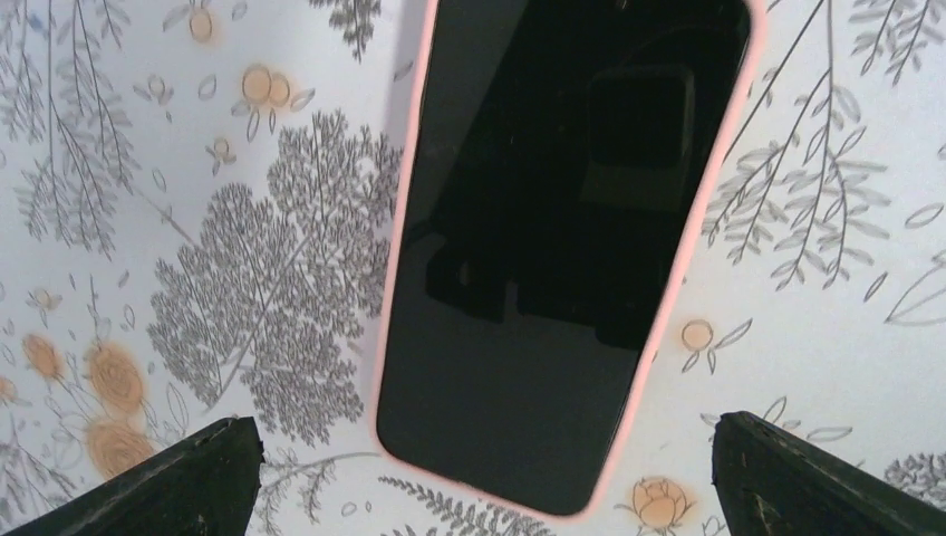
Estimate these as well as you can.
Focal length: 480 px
From the tips of the fingers, how far is it to the pink case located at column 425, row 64? Answer in cm. Digits only. 9.0
From the tips of the fingers, how far is it to the phone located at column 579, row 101? Answer in cm. Digits only. 7.9
